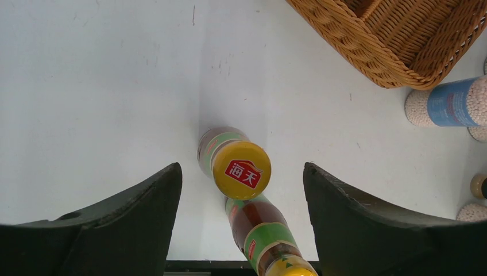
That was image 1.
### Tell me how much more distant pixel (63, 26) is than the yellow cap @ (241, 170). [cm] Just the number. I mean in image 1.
15.4

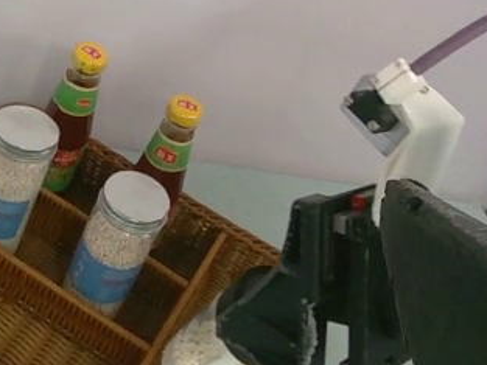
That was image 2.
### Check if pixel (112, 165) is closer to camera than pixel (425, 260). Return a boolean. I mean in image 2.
false

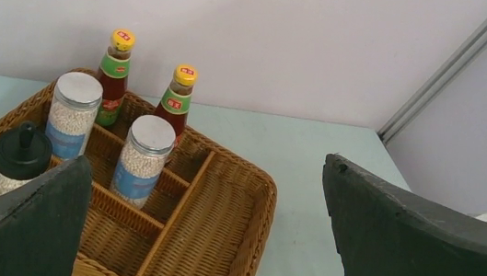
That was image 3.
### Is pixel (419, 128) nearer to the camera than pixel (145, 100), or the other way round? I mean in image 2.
pixel (419, 128)

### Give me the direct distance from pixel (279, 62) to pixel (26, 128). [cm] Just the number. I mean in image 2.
34.9

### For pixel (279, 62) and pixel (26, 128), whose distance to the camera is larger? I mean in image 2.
pixel (279, 62)

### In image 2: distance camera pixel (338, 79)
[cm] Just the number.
83.7

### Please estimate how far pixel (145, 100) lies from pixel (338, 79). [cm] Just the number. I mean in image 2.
24.2

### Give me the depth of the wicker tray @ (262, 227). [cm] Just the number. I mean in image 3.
59.2

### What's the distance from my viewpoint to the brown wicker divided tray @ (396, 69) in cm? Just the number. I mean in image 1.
29.4

